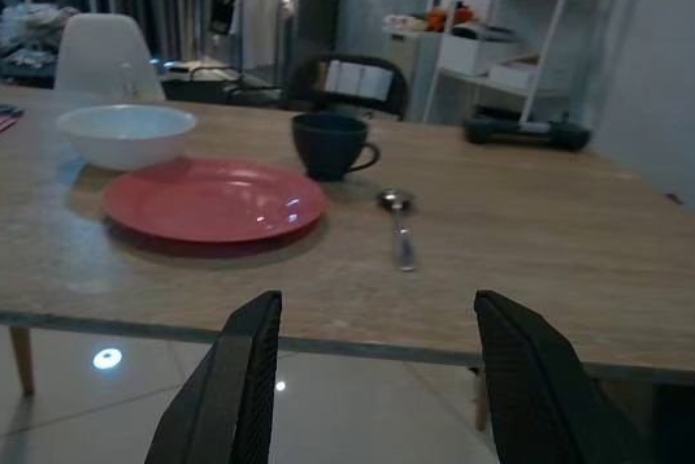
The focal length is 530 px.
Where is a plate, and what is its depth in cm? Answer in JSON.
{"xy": [213, 200], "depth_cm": 53.6}
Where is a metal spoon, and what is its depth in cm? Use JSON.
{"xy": [395, 200], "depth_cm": 55.1}
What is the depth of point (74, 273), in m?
0.395
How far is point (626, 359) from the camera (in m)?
0.351
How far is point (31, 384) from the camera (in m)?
1.259
